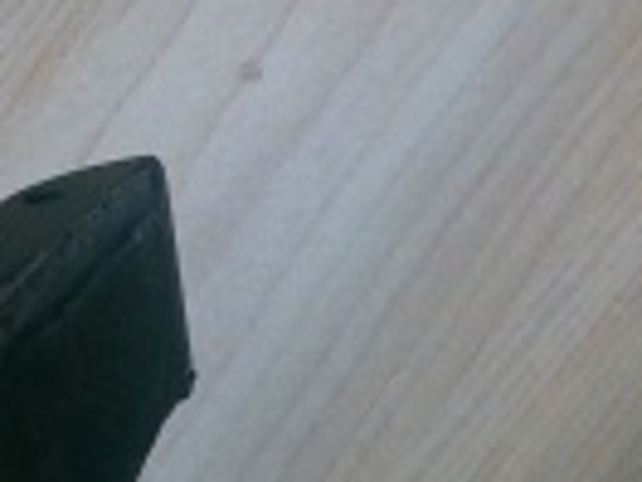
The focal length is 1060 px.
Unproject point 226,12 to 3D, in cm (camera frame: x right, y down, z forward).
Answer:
(-1.6, -4.0, 19.4)

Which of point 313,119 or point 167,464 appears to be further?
point 313,119

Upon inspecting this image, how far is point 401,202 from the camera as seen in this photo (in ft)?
0.573

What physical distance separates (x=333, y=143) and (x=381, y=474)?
0.183 ft

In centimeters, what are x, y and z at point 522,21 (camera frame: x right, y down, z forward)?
(3.6, -3.9, 18.6)

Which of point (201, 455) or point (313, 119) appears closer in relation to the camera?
point (201, 455)

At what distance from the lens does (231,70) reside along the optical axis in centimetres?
18.9

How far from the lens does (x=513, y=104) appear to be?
0.589 ft

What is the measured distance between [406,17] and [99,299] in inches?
4.57

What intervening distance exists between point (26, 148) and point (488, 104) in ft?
0.249

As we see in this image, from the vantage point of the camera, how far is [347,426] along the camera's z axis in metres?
0.161

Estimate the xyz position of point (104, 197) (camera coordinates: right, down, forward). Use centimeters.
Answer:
(-1.7, -0.4, 9.1)

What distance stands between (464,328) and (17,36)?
0.307ft

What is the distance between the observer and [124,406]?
0.090 meters

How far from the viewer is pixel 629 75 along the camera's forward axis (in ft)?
0.585

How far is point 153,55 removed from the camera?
0.192 meters

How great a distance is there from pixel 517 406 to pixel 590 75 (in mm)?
60

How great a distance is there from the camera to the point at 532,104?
0.179 m

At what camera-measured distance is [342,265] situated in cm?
17.2

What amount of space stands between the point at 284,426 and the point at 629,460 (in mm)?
52
